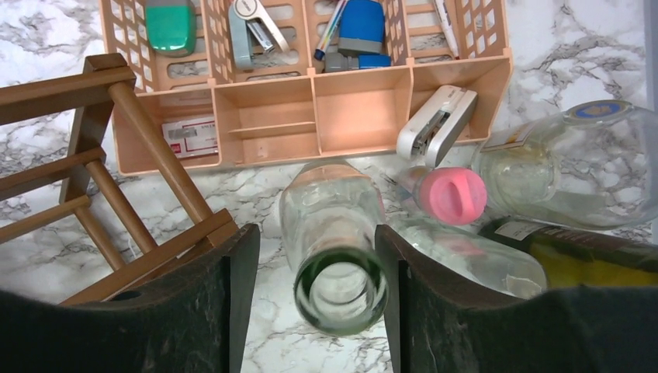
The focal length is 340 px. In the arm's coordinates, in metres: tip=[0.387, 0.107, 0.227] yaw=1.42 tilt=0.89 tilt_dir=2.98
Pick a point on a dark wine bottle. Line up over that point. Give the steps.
Dark wine bottle: pixel (588, 258)
Where the gripper would land: (324, 210)
Gap right in the picture ≈ 0.174 m
Gap up in the picture ≈ -0.028 m
Picture right, in the arm's axes = (cos(yaw), sin(yaw)) = (cos(1.42), sin(1.42)) = (0.150, 0.989)
Picture up, in the arm's axes = (-sin(yaw), cos(yaw)) = (-0.989, 0.150)
Move = gap right · picture right + gap up · picture up = 0.174 · (0.150, 0.989) + (-0.028) · (-0.989, 0.150) = (0.054, 0.168) m
New position = tip + move = (0.387, 0.107) + (0.054, 0.168) = (0.441, 0.275) m
Distance to move = √(0.054² + 0.168²) = 0.176 m
Lined up before moving (within 0.02 m)? 0.176 ≥ 0.02, so no
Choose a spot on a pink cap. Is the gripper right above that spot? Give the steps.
Pink cap: pixel (453, 189)
Where the gripper would land: (324, 210)
Gap right in the picture ≈ 0.090 m
Gap up in the picture ≈ 0.018 m
Picture right, in the arm's axes = (cos(yaw), sin(yaw)) = (cos(1.42), sin(1.42)) = (0.150, 0.989)
Picture up, in the arm's axes = (-sin(yaw), cos(yaw)) = (-0.989, 0.150)
Move = gap right · picture right + gap up · picture up = 0.090 · (0.150, 0.989) + 0.018 · (-0.989, 0.150) = (-0.004, 0.092) m
New position = tip + move = (0.387, 0.107) + (-0.004, 0.092) = (0.383, 0.199) m
Distance to move = √((-0.004)² + 0.092²) = 0.092 m
Lined up (within 0.02 m)? 0.092 ≥ 0.02, so no
